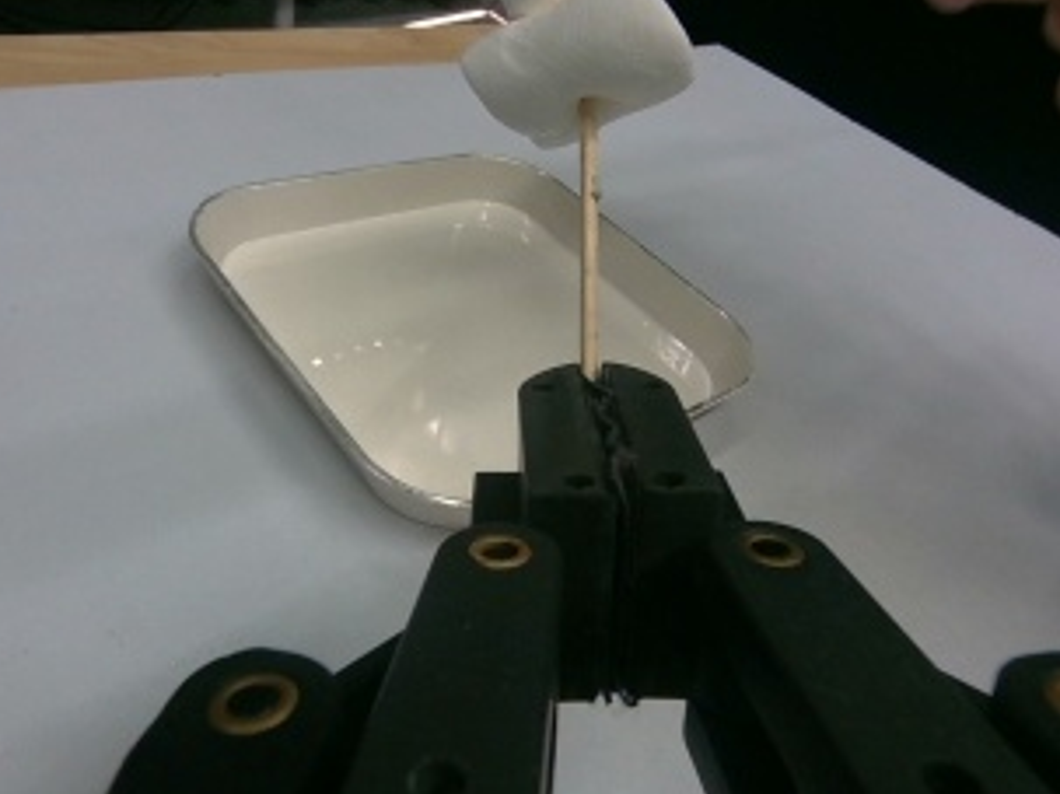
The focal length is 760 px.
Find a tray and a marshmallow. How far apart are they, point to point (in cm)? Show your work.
Tray: pixel (397, 271), depth ≈ 27.0 cm
Marshmallow: pixel (603, 47), depth ≈ 15.8 cm
Gap in the image plane ≈ 6.6 cm
Depth gap = 27.0 − 15.8 = 11.2 cm
Straight-line distance = √(gap in the image plane² + depth gap²) = √(6.6² + 11.2²) = 13.0 cm
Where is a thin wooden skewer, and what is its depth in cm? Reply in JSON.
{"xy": [585, 103], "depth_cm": 17.0}
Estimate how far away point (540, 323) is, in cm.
27.0
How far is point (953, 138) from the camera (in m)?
0.687
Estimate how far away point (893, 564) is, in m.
0.231
